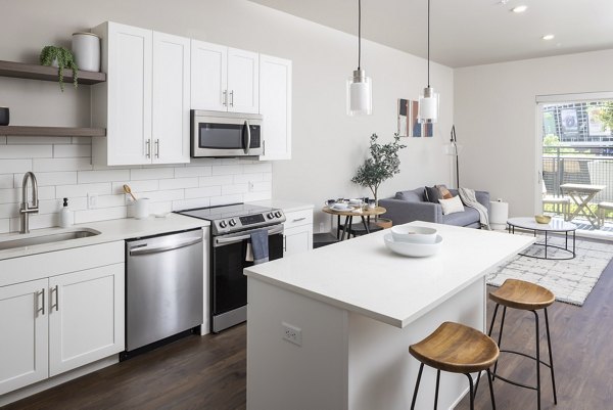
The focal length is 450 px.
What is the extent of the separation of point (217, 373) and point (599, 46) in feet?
22.3

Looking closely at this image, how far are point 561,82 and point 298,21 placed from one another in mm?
4608

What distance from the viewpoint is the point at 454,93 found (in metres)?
8.20

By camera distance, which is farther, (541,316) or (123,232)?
(541,316)

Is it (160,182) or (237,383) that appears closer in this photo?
(237,383)

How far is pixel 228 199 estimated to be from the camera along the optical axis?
4.23 meters

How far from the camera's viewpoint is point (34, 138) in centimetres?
297

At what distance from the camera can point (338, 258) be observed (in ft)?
7.89

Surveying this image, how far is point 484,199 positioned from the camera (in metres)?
7.29

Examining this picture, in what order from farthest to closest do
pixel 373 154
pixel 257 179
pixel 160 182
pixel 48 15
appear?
pixel 373 154 > pixel 257 179 > pixel 160 182 > pixel 48 15

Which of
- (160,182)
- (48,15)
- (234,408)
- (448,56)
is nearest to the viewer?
(234,408)

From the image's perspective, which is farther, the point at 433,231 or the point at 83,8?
the point at 83,8

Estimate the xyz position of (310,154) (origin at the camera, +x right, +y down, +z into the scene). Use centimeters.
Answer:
(4, -58, 519)

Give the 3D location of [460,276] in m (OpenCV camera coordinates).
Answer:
(0.71, 0.33, 2.07)

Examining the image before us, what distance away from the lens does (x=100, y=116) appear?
314 centimetres

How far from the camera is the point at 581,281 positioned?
15.6ft

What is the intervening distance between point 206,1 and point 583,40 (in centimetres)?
507

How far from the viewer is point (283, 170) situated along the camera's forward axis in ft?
15.9

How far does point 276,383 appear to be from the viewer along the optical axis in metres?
2.08

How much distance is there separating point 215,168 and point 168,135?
0.75 metres

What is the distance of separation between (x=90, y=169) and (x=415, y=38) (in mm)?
4379

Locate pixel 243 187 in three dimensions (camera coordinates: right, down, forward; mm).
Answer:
(-613, -169, 4379)

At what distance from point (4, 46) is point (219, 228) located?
5.93 feet
